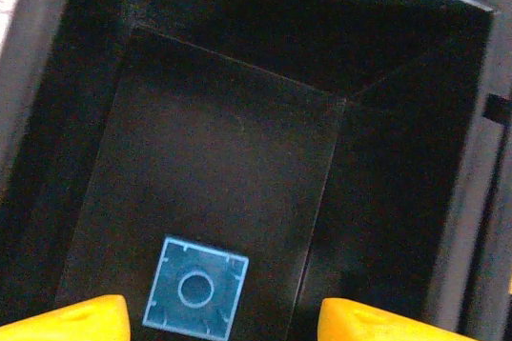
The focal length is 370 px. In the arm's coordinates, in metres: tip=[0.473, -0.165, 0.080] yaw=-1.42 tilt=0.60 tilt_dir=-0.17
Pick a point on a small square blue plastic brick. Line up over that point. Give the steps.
Small square blue plastic brick: pixel (197, 284)
Going straight down, the gripper lands at: (201, 288)
Offset right in the picture ~ -0.002 m
Offset up in the picture ~ 0.001 m
Picture right, in the arm's axes = (cos(yaw), sin(yaw)) = (cos(-1.42), sin(-1.42)) = (0.150, -0.989)
Picture up, in the arm's axes = (-sin(yaw), cos(yaw)) = (0.989, 0.150)
Move = offset right * picture right + offset up * picture up = -0.002 * (0.150, -0.989) + 0.001 * (0.989, 0.150) = (0.001, 0.002) m
Target = tip + move = (0.473, -0.165) + (0.001, 0.002) = (0.474, -0.163) m
Length of the move = sqrt(0.001**2 + 0.002**2) = 0.002 m
Already lined up (within 0.02 m)? 0.002 < 0.02, so yes
